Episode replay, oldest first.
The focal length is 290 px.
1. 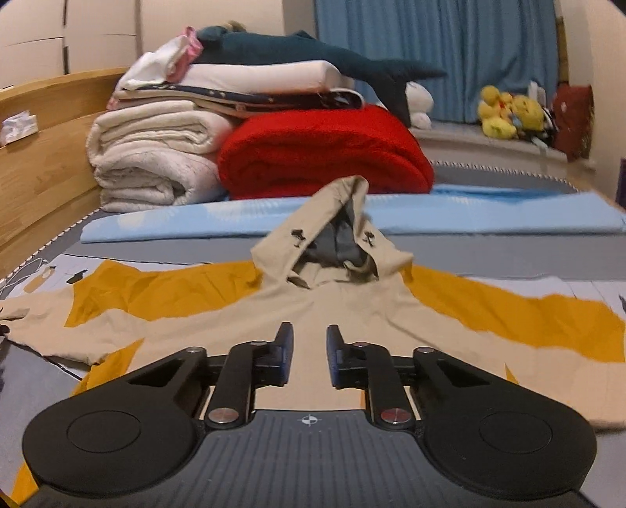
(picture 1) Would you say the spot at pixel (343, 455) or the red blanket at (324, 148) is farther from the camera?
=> red blanket at (324, 148)
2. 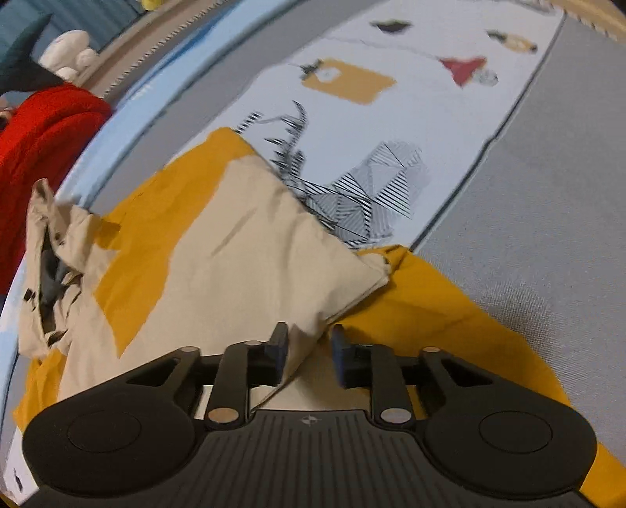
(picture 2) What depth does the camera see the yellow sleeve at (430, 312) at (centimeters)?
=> 16.2
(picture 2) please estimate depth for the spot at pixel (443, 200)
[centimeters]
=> 20.7
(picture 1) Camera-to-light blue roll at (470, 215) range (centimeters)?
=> 65.1
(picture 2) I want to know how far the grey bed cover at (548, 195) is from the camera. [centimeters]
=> 17.5
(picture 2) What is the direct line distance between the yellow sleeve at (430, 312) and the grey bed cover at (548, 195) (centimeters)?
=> 14.7
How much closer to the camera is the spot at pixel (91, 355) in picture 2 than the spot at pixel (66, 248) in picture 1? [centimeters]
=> 47.5
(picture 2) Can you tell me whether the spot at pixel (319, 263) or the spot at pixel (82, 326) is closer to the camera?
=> spot at pixel (319, 263)
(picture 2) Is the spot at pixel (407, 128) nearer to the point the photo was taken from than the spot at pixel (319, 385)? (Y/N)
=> N.
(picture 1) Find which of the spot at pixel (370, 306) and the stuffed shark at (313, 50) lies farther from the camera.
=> stuffed shark at (313, 50)
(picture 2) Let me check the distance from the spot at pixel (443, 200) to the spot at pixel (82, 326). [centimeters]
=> 39.9
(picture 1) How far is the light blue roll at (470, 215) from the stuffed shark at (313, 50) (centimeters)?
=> 67.6
